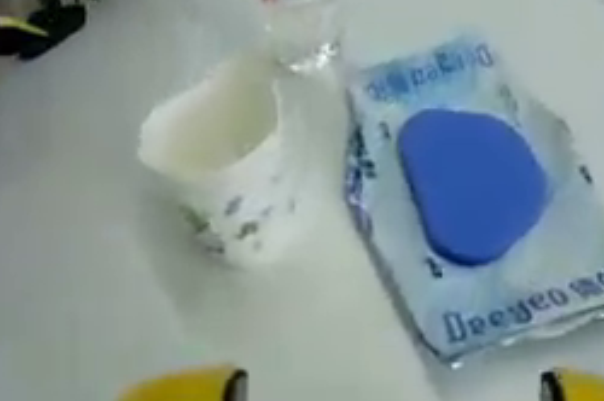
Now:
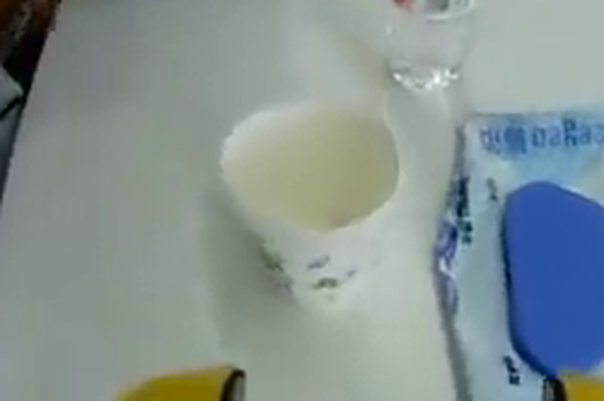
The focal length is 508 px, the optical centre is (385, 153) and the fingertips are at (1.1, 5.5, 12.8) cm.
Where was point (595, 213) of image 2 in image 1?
[482, 123]
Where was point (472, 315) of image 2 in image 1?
[387, 231]
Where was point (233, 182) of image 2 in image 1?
[150, 158]
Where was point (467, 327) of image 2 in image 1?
[385, 242]
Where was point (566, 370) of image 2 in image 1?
[485, 260]
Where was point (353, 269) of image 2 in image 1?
[267, 209]
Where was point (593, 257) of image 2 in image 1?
[488, 158]
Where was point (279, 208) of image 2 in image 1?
[190, 165]
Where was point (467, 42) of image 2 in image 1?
[339, 18]
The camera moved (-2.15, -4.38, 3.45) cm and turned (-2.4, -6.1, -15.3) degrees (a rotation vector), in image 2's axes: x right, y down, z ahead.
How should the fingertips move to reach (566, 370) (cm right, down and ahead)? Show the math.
In image 1: (485, 260)
Lens distortion: too large to triangulate
Depth by eye ≈ 20.3 cm
Right of the camera ≈ 8.1 cm
Down from the camera ≈ 9.7 cm
Offset = (right, down, depth) − fingertips = (8.1, 9.7, 20.3) − (1.1, 5.5, 12.8) = (7.0, 4.2, 7.5) cm
Would closing now pinch that exact spot? no
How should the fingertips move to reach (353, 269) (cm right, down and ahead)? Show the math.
In image 1: (267, 209)
Lens distortion: small
With the camera's turn undone = (267, 209) rotated by (2.4, 6.1, 15.3) degrees = (315, 162)
Parallax in y = 162 − 269 = -107 px
Pixels from centre = 162 − 153 = 9 px
Depth = (focal length × move down − pixels from centre × move ahead) ÷ parallax = (508 × (-4.38) − 9 × 3.45) ÷ (-107) = (-2225.04 − 31.05) ÷ (-107) = -2256.09 ÷ (-107) = 21.1 cm
Right of the camera = (x − centre x) × depth ÷ focal length = (353 − 385) × 21.1 ÷ 508 = -1.3 cm
Down from the camera = (y − centre y) × depth ÷ focal length = (269 − 153) × 21.1 ÷ 508 = 4.8 cm
Offset = (right, down, depth) − fingertips = (-1.3, 4.8, 21.1) − (1.1, 5.5, 12.8) = (-2.4, -0.7, 8.3) cm
Would closing now pinch that exact spot? no
